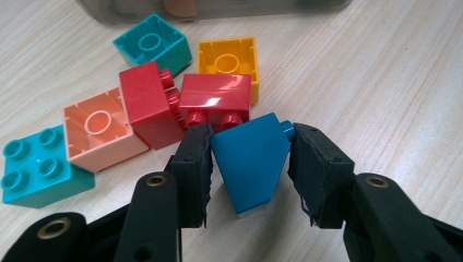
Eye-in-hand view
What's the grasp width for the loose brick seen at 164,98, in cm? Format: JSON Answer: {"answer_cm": 2.4}
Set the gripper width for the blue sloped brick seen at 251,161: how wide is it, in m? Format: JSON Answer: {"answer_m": 0.025}
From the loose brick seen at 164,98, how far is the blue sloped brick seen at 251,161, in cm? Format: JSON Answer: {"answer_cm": 5.2}
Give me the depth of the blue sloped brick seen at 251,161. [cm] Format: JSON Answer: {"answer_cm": 8.3}
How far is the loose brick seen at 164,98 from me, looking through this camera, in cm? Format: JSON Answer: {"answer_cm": 10.8}
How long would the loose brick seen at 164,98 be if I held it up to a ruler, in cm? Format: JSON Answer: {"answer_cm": 4.3}
